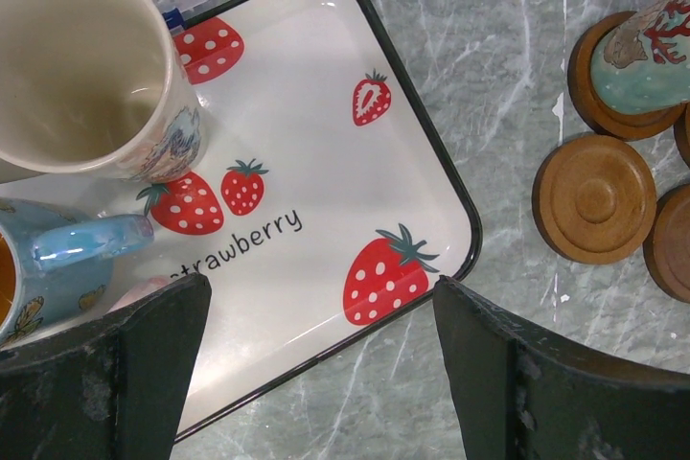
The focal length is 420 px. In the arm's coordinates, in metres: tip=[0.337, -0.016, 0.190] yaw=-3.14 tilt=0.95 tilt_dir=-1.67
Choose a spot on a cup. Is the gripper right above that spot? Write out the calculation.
Cup: pixel (22, 253)
Spot straight below the gripper: (297, 267)
Gap right in the picture: about -0.135 m
Gap up in the picture: about 0.008 m
Picture right, in the arm's axes = (cos(yaw), sin(yaw)) = (cos(-3.14), sin(-3.14)) = (-1.000, -0.002)
Picture up, in the arm's axes = (-sin(yaw), cos(yaw)) = (0.002, -1.000)
Move = gap right * picture right + gap up * picture up = -0.135 * (-1.000, -0.002) + 0.008 * (0.002, -1.000) = (0.135, -0.008) m
Goal = tip + move = (0.337, -0.016) + (0.135, -0.008) = (0.472, -0.024) m
Length of the move = sqrt(0.135^2 + (-0.008)^2) = 0.135 m
Lined up (within 0.02 m)? 0.135 >= 0.02, so no
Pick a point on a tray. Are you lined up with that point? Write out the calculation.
Tray: pixel (341, 186)
Spot straight below the gripper: (297, 267)
Gap right in the picture: about 0.033 m
Gap up in the picture: about 0.063 m
Picture right, in the arm's axes = (cos(yaw), sin(yaw)) = (cos(-3.14), sin(-3.14)) = (-1.000, -0.002)
Picture up, in the arm's axes = (-sin(yaw), cos(yaw)) = (0.002, -1.000)
Move = gap right * picture right + gap up * picture up = 0.033 * (-1.000, -0.002) + 0.063 * (0.002, -1.000) = (-0.033, -0.063) m
Goal = tip + move = (0.337, -0.016) + (-0.033, -0.063) = (0.304, -0.079) m
Length of the move = sqrt((-0.033)^2 + (-0.063)^2) = 0.071 m
Lined up (within 0.02 m)? 0.071 >= 0.02, so no
